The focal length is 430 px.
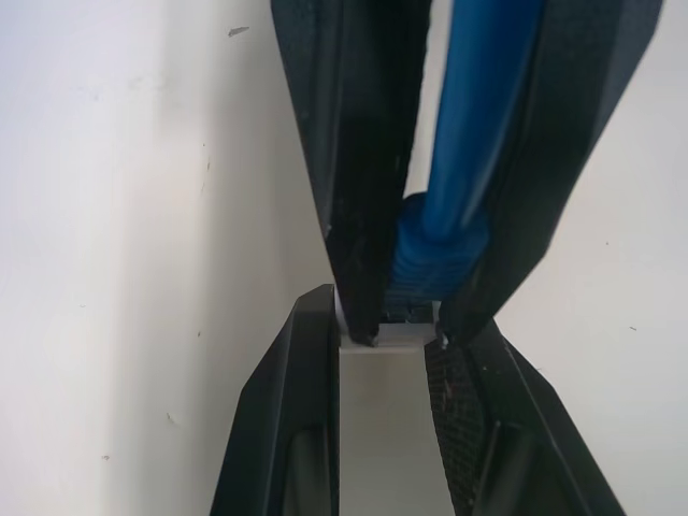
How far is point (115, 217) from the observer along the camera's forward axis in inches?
4.78

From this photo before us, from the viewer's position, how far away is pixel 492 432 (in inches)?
2.36

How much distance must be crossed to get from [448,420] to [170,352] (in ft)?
0.247

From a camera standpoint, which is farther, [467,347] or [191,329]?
[191,329]

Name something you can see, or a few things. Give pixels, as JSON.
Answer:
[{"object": "blue cable", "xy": [478, 119]}]

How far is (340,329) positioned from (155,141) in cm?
8.8

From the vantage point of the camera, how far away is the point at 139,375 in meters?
0.110

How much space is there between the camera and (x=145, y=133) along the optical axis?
0.128 metres

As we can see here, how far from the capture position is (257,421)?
61 mm

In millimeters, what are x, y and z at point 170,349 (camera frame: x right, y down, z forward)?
(-46, 24, 113)

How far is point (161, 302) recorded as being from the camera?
0.115 metres

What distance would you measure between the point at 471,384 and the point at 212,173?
0.095 m

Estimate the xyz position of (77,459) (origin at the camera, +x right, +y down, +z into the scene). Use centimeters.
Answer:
(-6.7, 5.0, 10.5)

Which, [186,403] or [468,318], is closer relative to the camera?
[468,318]

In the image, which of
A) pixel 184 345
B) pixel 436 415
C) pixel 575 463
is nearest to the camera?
pixel 575 463

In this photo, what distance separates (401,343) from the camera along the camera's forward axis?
84 mm

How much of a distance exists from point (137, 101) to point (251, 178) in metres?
0.045

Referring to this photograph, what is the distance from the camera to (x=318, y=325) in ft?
0.244
